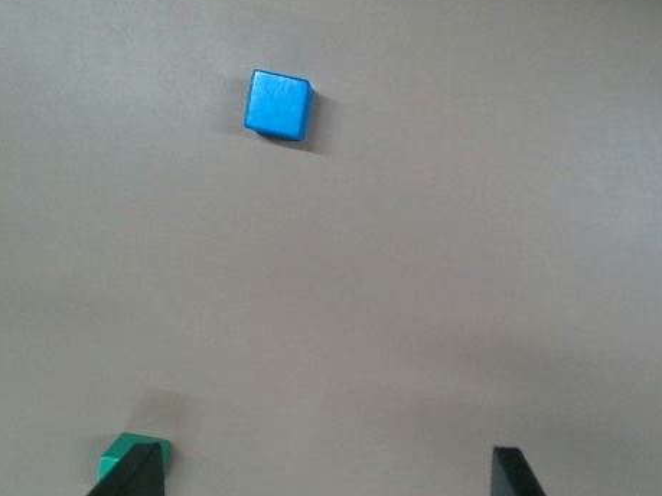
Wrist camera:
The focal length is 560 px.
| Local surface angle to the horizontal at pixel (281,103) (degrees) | 4 |
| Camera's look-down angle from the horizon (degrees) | 82 |
